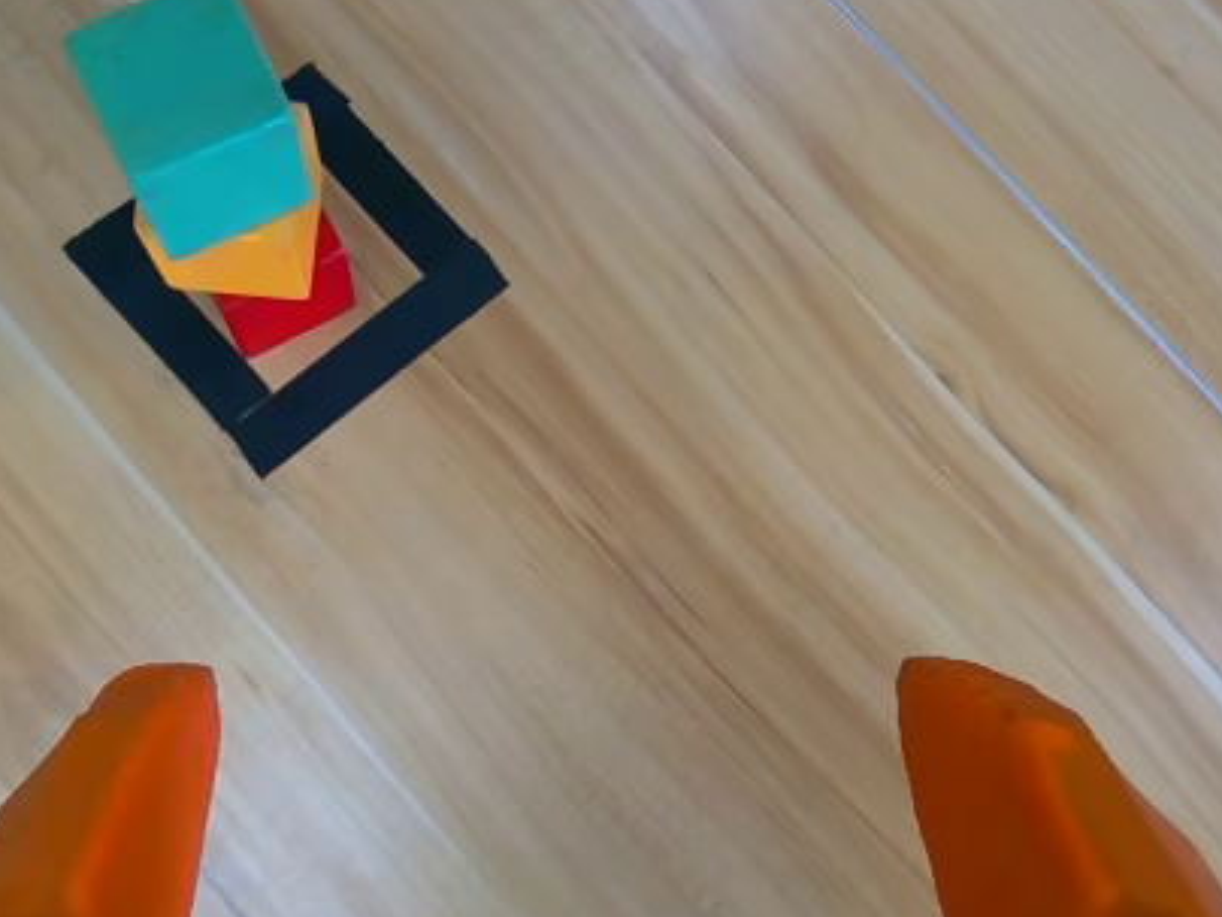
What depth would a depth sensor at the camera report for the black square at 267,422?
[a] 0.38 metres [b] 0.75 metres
[a]

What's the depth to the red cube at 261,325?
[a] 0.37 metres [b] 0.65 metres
[a]

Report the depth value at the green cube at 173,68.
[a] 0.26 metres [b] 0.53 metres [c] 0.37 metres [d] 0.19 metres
[a]

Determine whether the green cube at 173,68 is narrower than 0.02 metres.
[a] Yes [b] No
[b]

